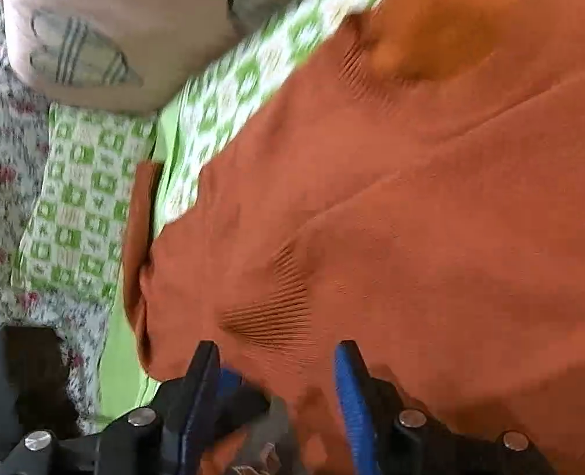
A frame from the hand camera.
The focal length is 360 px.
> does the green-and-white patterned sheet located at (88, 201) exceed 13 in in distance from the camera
yes
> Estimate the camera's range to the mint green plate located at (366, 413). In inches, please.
mint green plate not found
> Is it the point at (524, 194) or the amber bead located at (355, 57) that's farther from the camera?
not in frame
